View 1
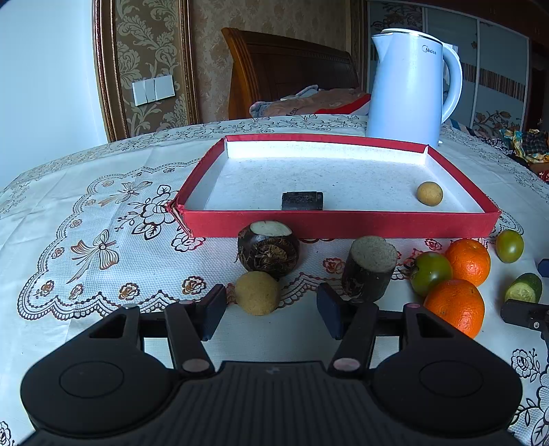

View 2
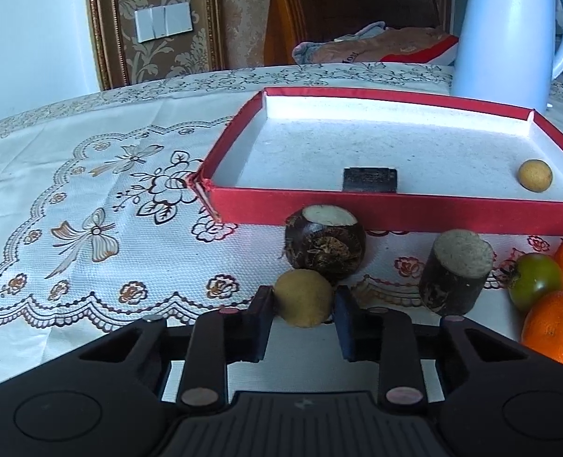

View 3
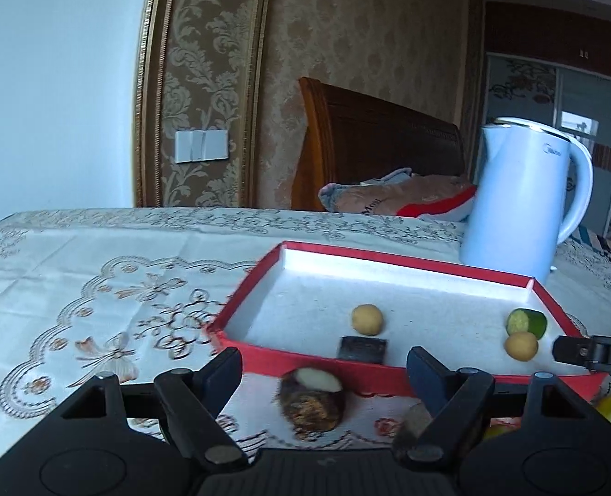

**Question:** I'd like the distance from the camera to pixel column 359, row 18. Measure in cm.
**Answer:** It's 133.6 centimeters away.

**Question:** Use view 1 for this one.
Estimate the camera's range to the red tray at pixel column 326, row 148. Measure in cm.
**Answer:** I'd say 34.9 centimeters.

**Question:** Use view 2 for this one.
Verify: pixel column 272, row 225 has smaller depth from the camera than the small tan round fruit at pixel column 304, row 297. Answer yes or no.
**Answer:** No.

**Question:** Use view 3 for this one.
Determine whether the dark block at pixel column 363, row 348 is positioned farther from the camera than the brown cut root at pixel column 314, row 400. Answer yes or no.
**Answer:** Yes.

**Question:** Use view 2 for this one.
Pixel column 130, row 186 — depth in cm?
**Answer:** Roughly 27.5 centimeters.

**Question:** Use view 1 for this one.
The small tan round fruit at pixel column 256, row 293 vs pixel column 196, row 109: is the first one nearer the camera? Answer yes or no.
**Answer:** Yes.

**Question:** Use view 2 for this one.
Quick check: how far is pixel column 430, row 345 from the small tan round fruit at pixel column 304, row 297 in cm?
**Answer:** About 6.2 centimeters apart.

